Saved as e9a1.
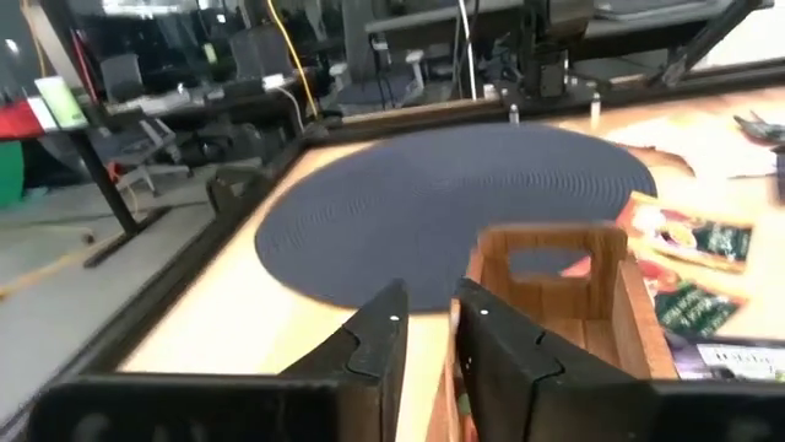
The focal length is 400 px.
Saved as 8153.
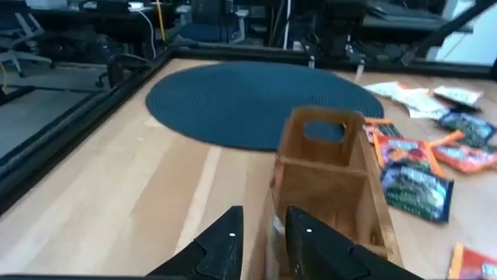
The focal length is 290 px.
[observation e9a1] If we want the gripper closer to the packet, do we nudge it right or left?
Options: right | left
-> right
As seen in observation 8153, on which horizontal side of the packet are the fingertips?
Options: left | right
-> left
